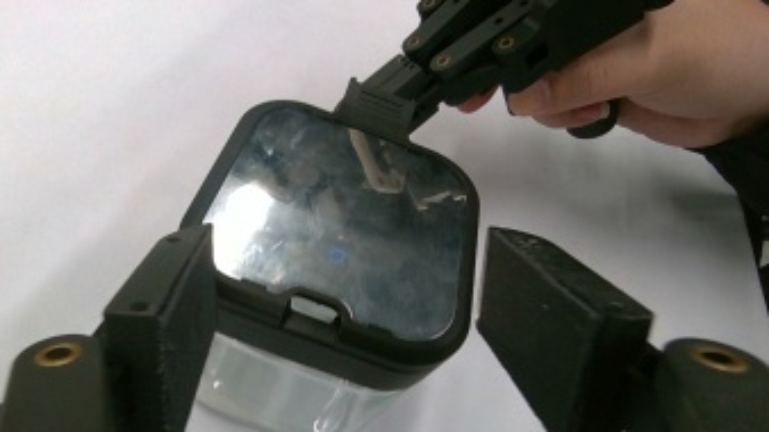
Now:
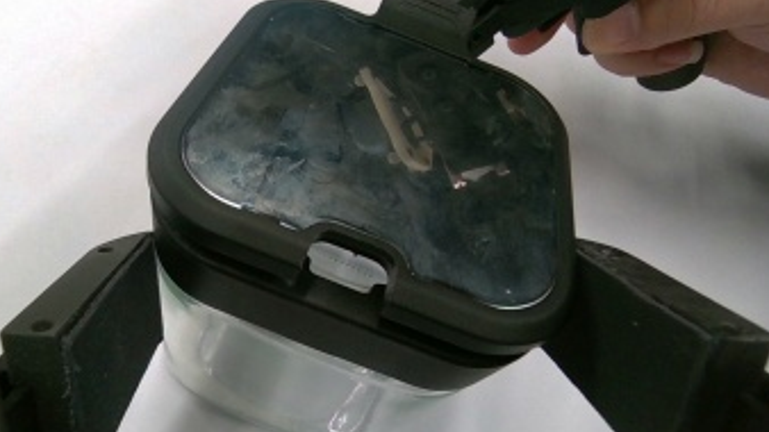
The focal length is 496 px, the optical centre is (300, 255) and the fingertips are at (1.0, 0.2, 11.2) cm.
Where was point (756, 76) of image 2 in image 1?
[657, 127]
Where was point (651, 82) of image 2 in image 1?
[576, 133]
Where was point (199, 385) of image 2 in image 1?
[207, 396]
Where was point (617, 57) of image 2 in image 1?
[542, 116]
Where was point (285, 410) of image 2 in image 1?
[277, 414]
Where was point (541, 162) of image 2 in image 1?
[454, 229]
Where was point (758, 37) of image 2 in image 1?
[649, 102]
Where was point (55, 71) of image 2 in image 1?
[75, 134]
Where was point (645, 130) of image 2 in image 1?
[583, 167]
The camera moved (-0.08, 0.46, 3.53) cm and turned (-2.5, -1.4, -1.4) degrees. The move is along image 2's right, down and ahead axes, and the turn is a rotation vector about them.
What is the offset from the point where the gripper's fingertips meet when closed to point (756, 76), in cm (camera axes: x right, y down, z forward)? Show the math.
Same point in image 1: (657, 127)
Lens distortion: small
Corrected for the turn = (657, 127) rotated by (2.5, 1.4, 1.4) degrees = (684, 110)
Shift in x = 684 - 756 = -72 px
Pixels from centre = 684 - 300 = 384 px
Depth = (focal length × move right - pixels from centre × move ahead) / shift = (496 × (-0.08) - 384 × 3.53) / (-72) = (-39.68 - 1355.52) / (-72) = -1395.2 / (-72) = 19.4 cm
Right of the camera ≈ 18.0 cm
Down from the camera ≈ -7.1 cm
Offset = (right, down, depth) - fingertips = (18.0, -7.1, 19.4) - (1.0, 0.2, 11.2) = (17.0, -7.3, 8.2) cm
Between the fingers? no
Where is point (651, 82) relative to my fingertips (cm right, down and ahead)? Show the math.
Same point in image 1: (576, 133)
Lens distortion: small
Corrected for the turn = (576, 133) rotated by (2.5, 1.4, 1.4) degrees = (599, 115)
Shift in x = 599 - 651 = -52 px
Pixels from centre = 599 - 300 = 299 px
Depth = (focal length × move right - pixels from centre × move ahead) / shift = (496 × (-0.08) - 299 × 3.53) / (-52) = (-39.68 - 1055.47) / (-52) = -1095.15 / (-52) = 21.1 cm
Right of the camera ≈ 15.1 cm
Down from the camera ≈ -7.5 cm
Offset = (right, down, depth) - fingertips = (15.1, -7.5, 21.1) - (1.0, 0.2, 11.2) = (14.1, -7.7, 9.9) cm
Between the fingers? no
